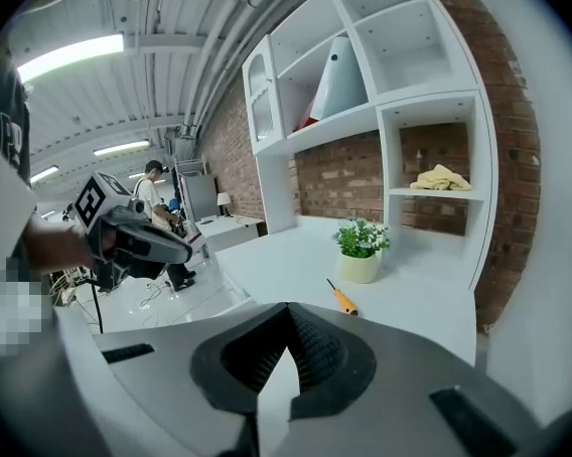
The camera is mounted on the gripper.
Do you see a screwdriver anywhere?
Yes.
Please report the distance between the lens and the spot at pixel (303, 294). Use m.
0.411 m.
